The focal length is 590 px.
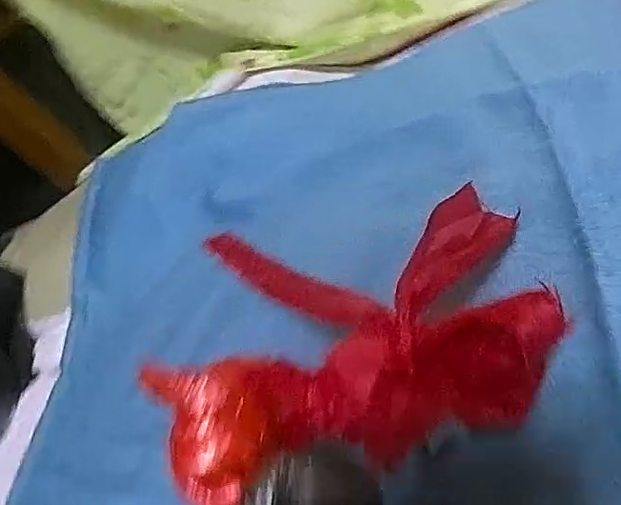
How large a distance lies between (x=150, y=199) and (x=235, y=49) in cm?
34.5

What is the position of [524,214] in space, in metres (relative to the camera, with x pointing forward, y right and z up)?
(0.293, 0.110, 0.024)

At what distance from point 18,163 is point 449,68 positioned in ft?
2.564

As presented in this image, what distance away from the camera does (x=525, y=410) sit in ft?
0.613

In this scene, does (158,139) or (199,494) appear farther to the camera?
(158,139)

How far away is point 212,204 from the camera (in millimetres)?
574

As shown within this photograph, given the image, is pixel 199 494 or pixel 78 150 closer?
pixel 199 494

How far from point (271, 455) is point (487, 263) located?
0.470 feet

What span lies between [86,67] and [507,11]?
2.498 feet

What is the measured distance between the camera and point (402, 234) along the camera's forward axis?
0.353 m

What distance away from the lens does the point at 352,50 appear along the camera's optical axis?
2.179ft

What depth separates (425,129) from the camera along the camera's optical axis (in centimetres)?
43.1

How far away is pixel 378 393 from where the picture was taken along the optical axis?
19.8 centimetres

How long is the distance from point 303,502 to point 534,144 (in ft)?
0.814

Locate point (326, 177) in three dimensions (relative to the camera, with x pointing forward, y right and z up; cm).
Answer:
(47.8, 1.2, 6.2)

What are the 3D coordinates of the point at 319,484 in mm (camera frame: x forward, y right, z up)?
(203, 3, -85)

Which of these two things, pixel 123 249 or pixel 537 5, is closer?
pixel 537 5

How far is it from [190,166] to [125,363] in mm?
225

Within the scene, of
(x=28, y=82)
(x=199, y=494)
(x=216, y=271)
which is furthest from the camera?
(x=28, y=82)

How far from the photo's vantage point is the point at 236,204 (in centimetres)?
55.0

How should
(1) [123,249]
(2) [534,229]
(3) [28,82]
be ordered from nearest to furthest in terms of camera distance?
(2) [534,229], (1) [123,249], (3) [28,82]

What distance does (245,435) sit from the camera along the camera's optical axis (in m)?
0.234

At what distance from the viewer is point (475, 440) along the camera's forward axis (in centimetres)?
21.8
